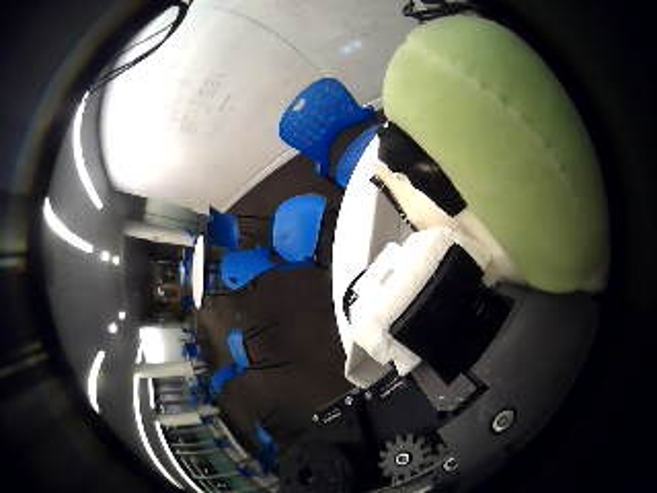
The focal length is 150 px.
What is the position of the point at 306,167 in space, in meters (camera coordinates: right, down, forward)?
(-0.235, -0.949, 1.813)

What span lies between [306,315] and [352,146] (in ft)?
4.808

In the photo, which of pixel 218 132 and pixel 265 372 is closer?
pixel 218 132

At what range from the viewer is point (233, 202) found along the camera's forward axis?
10.182ft

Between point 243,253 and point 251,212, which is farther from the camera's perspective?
point 251,212

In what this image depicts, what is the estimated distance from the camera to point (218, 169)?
81.62 inches

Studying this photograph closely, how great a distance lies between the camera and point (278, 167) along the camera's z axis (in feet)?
7.336

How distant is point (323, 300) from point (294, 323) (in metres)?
0.472

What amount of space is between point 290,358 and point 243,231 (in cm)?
210.4

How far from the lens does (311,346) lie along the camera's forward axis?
1.350m

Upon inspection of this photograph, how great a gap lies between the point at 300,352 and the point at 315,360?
195 mm

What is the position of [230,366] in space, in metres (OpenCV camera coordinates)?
(-1.008, 1.313, 1.194)

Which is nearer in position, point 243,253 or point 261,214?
point 243,253

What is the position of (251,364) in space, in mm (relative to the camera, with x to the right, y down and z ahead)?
(-731, 1196, 1184)

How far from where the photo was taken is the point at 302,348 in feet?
4.589

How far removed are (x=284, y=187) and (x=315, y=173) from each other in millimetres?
549

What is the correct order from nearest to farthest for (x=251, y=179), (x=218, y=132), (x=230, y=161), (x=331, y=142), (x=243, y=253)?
(x=331, y=142) < (x=243, y=253) < (x=218, y=132) < (x=230, y=161) < (x=251, y=179)

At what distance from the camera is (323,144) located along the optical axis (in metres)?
0.757

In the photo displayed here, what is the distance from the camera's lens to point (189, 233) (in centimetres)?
390.5

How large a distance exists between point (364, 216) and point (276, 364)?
5.736ft

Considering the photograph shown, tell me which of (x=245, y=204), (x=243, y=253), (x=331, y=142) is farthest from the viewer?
(x=245, y=204)

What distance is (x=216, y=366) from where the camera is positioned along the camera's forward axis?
2.890 m

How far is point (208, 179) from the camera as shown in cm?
226.3
